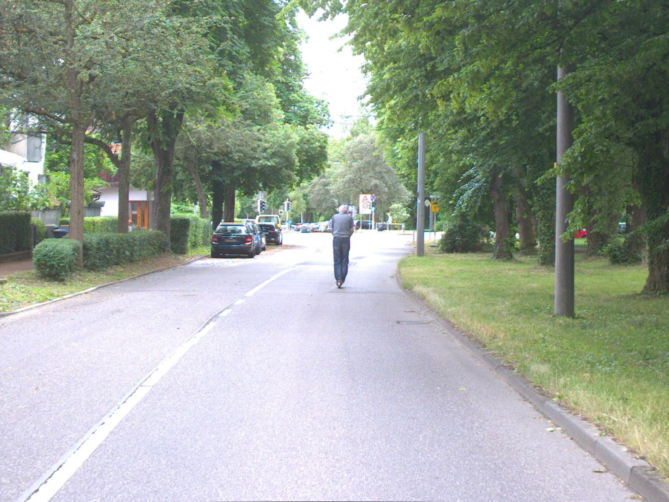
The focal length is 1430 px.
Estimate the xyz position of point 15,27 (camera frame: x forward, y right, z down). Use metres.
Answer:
(31.95, -7.15, -4.97)

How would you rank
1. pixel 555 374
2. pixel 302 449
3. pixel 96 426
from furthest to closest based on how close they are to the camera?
pixel 555 374 > pixel 96 426 > pixel 302 449

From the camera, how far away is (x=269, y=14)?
52.3m

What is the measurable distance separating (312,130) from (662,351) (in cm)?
6300

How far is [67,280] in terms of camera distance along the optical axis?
3127 cm

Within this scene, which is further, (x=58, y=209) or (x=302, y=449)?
(x=58, y=209)

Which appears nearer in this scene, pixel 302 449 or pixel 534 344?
pixel 302 449

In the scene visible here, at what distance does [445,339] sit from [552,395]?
679 cm

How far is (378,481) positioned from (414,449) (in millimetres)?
1257

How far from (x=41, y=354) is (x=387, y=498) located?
330 inches

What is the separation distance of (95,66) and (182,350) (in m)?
18.8

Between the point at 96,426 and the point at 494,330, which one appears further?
the point at 494,330

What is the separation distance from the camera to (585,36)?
61.8ft

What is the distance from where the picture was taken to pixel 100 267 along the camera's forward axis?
3496 centimetres

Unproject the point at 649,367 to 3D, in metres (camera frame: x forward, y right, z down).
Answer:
(14.41, 3.15, 1.16)

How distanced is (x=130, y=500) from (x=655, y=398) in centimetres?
480

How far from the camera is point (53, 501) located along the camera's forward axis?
7.71 m

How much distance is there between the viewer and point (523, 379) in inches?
512

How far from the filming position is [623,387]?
11.7 m

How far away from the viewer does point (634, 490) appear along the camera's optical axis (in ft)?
27.0

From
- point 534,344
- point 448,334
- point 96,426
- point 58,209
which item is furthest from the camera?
point 58,209

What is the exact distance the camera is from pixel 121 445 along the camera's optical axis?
9549 mm

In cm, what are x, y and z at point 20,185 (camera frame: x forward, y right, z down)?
(5461, -1199, -246)
